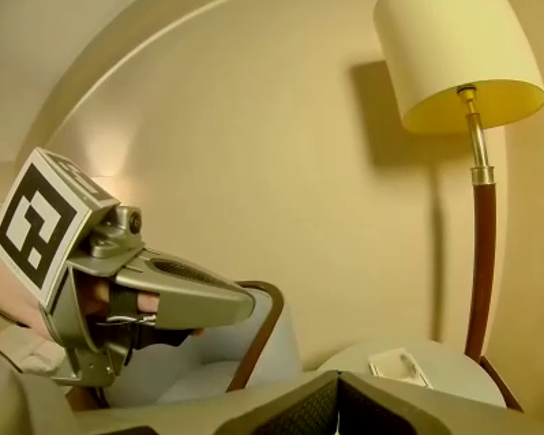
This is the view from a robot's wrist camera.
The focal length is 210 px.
Depth to the surface at (368, 171), please. No need to be exact. Don't use digits.
Answer: seventy-three centimetres
Straight-line distance, the surface at (315, 182) to the surface at (348, 242)? No need to be exact. Don't use digits.
Answer: twenty-seven centimetres
Depth of the surface at (315, 182) from the viewer? No need to be exact. Don't use digits.
Answer: eighty centimetres
Does the camera see the surface at (398, 120) at a greater distance than the surface at (257, 288)?
Answer: no
Give an estimate of the distance between the surface at (495, 217) and the surface at (368, 171). No need to be exact. Don't use digits.
Answer: forty-seven centimetres
Need depth of the surface at (348, 242) from the camera. No need to be exact. Don't use digits.
Answer: seventy-eight centimetres
